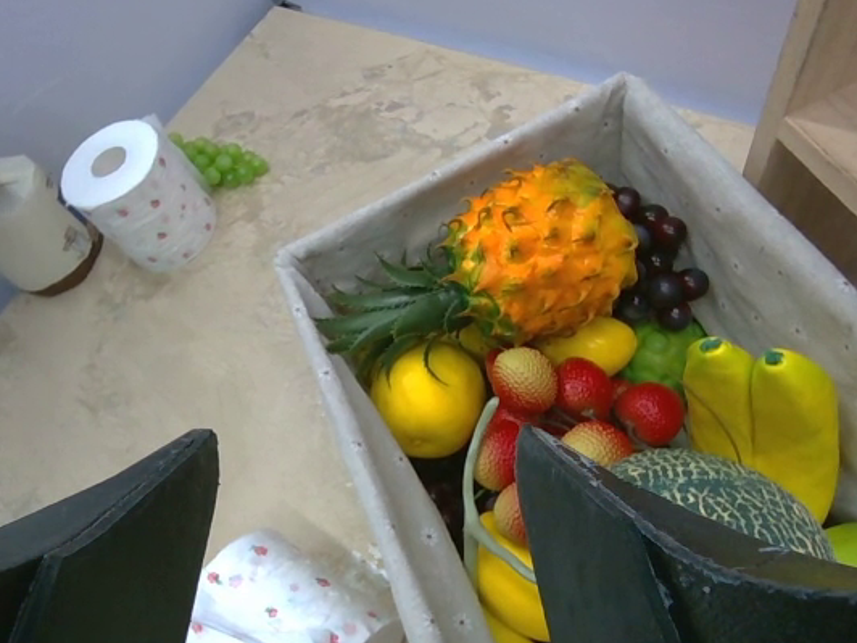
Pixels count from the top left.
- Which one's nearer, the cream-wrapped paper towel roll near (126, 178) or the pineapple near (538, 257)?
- the pineapple
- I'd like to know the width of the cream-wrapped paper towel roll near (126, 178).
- 15.2 centimeters
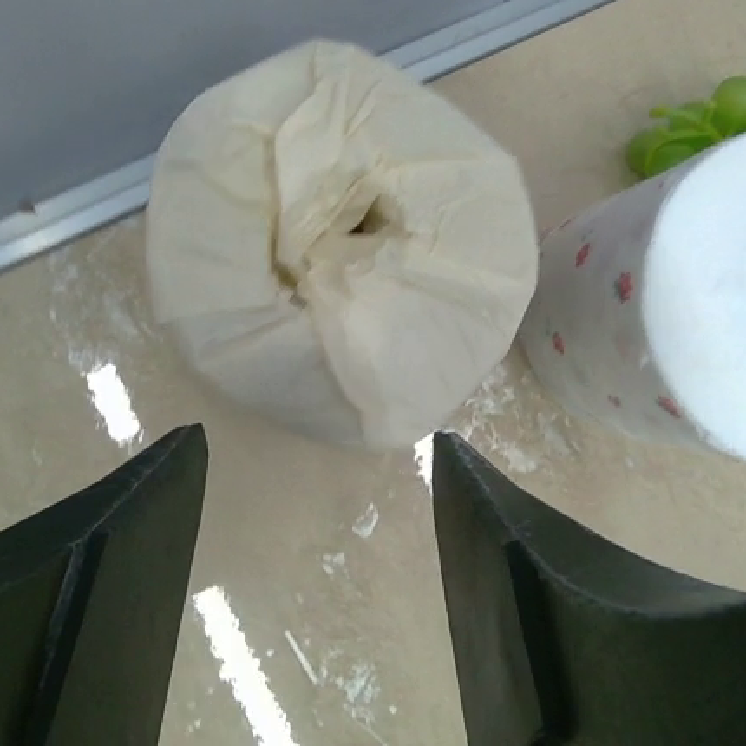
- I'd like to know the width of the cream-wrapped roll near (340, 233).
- 11.3 centimeters
